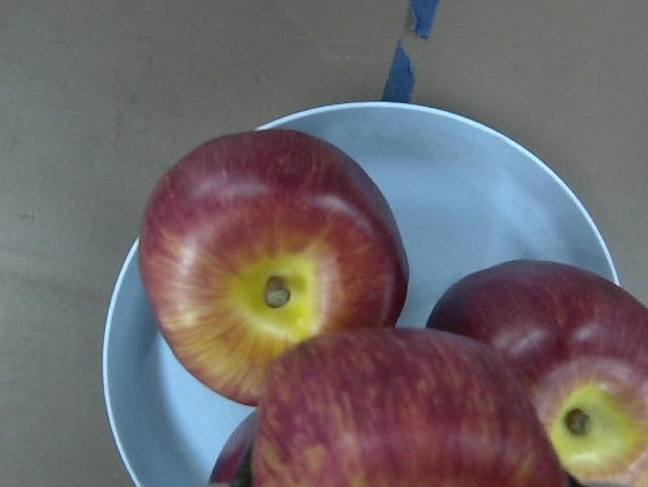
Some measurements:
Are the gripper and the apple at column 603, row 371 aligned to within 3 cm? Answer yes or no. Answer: No
